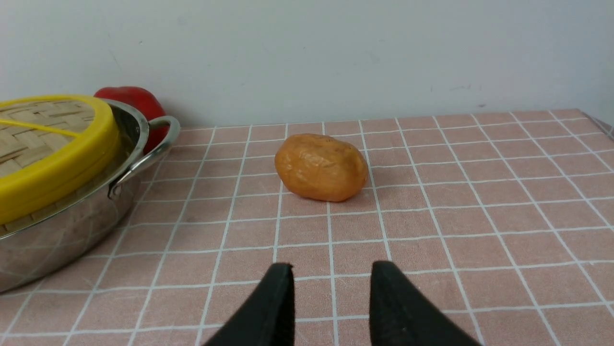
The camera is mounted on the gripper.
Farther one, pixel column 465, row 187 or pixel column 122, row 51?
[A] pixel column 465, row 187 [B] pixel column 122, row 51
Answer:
[B] pixel column 122, row 51
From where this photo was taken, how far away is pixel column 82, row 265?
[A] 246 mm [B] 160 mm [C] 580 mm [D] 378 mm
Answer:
[D] 378 mm
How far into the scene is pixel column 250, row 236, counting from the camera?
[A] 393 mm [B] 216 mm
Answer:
[A] 393 mm
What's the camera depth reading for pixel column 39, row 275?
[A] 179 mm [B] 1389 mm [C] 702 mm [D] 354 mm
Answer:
[D] 354 mm
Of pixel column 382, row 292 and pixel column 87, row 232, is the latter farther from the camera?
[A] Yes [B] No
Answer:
[A] Yes
